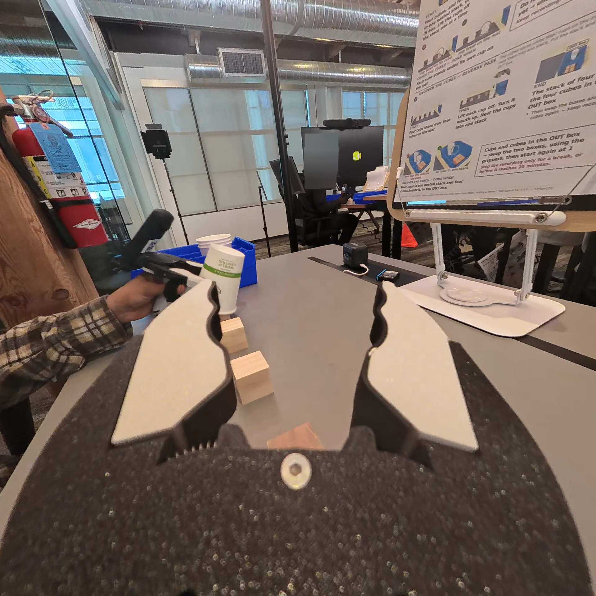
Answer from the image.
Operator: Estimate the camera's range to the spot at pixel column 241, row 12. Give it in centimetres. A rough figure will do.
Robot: 262cm.
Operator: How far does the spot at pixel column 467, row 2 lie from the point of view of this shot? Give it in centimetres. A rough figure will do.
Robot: 35cm.
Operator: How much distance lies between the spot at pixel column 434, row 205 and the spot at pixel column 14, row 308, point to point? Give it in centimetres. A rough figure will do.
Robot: 104cm.
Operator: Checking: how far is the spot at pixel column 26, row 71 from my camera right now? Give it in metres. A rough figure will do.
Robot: 3.08m.
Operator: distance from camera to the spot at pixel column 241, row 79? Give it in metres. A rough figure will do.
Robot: 3.92m.
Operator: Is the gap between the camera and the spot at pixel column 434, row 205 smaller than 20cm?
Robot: No.
